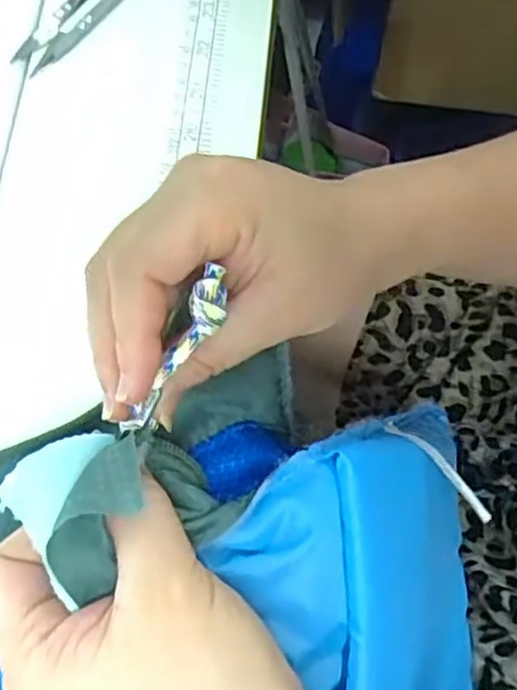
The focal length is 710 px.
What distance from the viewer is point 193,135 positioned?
343 millimetres

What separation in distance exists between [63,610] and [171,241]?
0.363 ft

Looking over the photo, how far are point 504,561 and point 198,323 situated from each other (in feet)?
0.889

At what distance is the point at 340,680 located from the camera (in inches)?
9.95

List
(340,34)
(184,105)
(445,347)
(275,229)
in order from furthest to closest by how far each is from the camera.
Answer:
(340,34) > (445,347) > (184,105) > (275,229)

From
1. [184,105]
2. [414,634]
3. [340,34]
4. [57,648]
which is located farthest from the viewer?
[340,34]

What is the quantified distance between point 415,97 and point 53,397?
19.58 inches

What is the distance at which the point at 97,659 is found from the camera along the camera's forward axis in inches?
7.47

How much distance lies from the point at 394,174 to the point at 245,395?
10.5 cm

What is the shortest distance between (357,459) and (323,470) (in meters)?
0.013

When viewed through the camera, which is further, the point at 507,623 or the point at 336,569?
the point at 507,623

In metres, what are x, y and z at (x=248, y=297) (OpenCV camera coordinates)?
(-0.003, -0.015, 0.223)

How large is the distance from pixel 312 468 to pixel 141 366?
75 millimetres

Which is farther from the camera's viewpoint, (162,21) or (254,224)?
(162,21)

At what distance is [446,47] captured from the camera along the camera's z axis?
22.66 inches

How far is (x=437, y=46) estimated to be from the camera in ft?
1.891

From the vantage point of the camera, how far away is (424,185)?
262mm

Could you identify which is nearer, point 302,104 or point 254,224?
point 254,224

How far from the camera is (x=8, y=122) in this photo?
0.353m

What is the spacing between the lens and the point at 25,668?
196 millimetres

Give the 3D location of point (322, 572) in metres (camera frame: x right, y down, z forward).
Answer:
(0.021, 0.075, 0.239)

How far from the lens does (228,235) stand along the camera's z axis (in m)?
0.209

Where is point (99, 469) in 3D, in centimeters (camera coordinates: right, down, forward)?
(-4.7, 3.6, 20.9)
